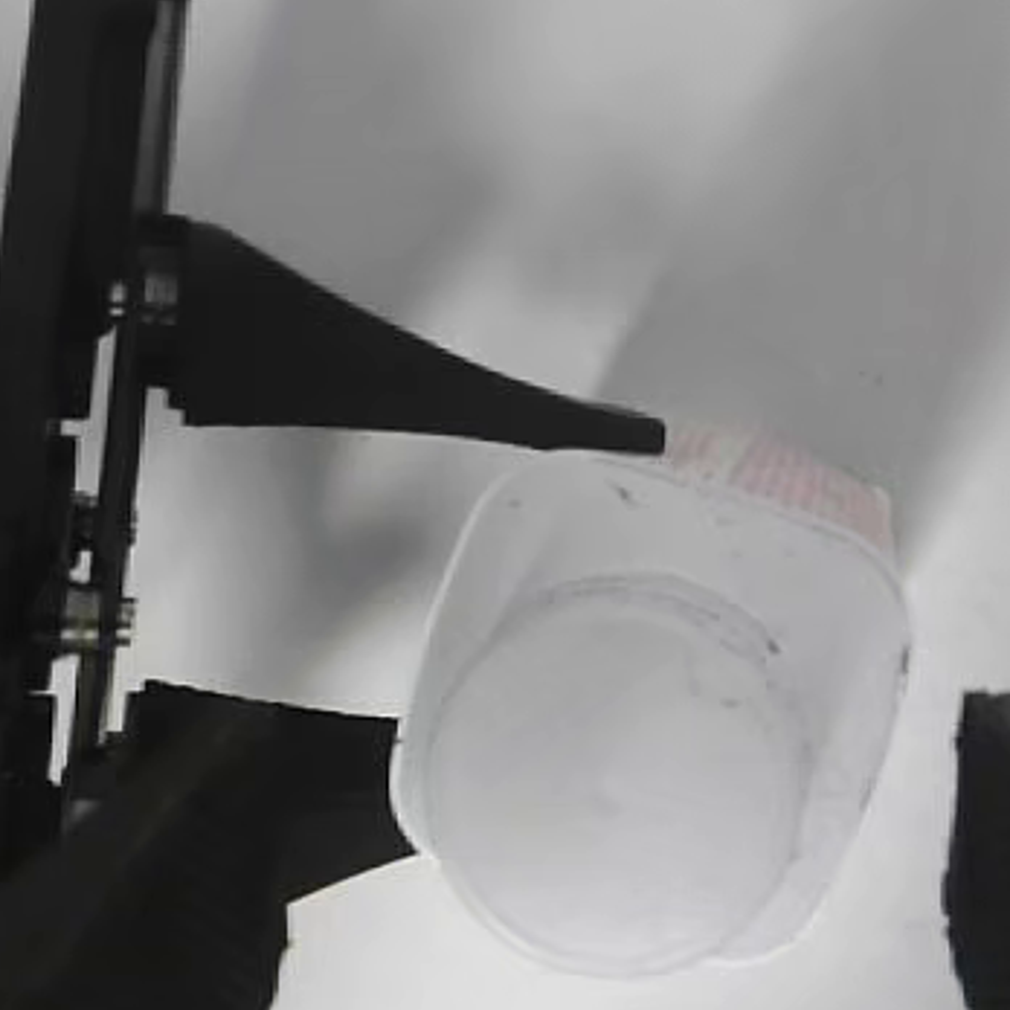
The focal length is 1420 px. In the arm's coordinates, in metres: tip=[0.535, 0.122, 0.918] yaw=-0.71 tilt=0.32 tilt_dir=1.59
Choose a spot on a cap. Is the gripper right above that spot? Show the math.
Cap: pixel (613, 776)
Spot straight below the gripper: (669, 704)
Offset right in the picture ≈ -0.006 m
Offset up in the picture ≈ -0.007 m
Picture right, in the arm's axes = (cos(yaw), sin(yaw)) = (cos(-0.71), sin(-0.71)) = (0.758, -0.652)
Picture up, in the arm's axes = (-sin(yaw), cos(yaw)) = (0.652, 0.758)
Move = offset right × picture right + offset up × picture up = -0.006 × (0.758, -0.652) + (-0.007) × (0.652, 0.758) = (-0.009, -0.001) m
New position = tip + move = (0.535, 0.122) + (-0.009, -0.001) = (0.526, 0.121) m
Distance to move = √((-0.009)² + (-0.001)²) = 0.009 m
Lined up (within 0.02 m)? 0.009 < 0.02, so yes
